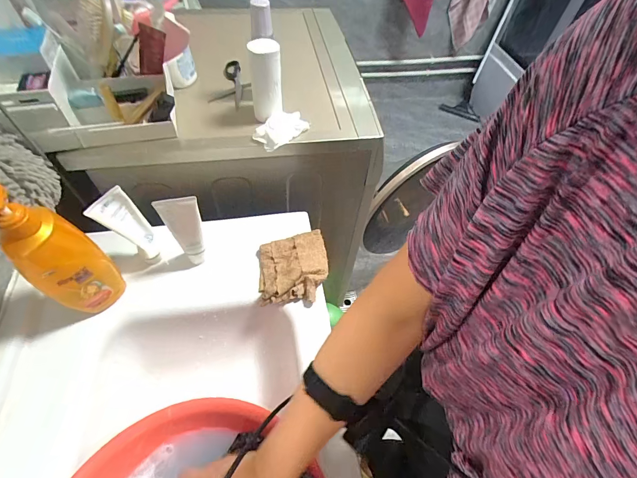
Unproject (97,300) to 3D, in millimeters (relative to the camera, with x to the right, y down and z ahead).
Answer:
(-342, 95, 514)

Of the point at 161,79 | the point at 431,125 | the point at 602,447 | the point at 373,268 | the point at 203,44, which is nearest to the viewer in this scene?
the point at 602,447

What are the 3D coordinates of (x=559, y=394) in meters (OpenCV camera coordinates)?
(0.157, 0.101, 0.217)

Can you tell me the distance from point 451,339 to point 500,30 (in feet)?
7.156

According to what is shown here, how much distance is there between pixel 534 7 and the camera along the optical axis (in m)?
1.851

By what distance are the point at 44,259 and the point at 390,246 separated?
106.5 centimetres

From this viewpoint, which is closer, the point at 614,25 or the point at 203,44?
the point at 614,25

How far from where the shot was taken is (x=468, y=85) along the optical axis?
1977 millimetres

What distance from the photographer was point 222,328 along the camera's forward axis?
605 mm

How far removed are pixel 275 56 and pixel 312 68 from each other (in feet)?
1.465

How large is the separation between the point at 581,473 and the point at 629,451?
4.3cm

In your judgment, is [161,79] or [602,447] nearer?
[602,447]

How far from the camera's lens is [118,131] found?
55.4 cm

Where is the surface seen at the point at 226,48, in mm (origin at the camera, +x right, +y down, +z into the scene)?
(-210, -434, 758)

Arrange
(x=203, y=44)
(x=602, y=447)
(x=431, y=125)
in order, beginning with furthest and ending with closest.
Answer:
(x=431, y=125)
(x=203, y=44)
(x=602, y=447)

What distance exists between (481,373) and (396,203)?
95.4cm

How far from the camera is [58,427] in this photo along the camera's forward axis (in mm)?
487

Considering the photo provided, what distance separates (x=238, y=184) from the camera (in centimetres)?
69.4

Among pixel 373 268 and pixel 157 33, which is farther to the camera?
pixel 373 268

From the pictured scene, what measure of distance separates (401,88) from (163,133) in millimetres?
1589

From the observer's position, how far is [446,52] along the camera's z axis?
1.916 m

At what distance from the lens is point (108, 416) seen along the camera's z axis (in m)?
0.527

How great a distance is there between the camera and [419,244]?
0.285m
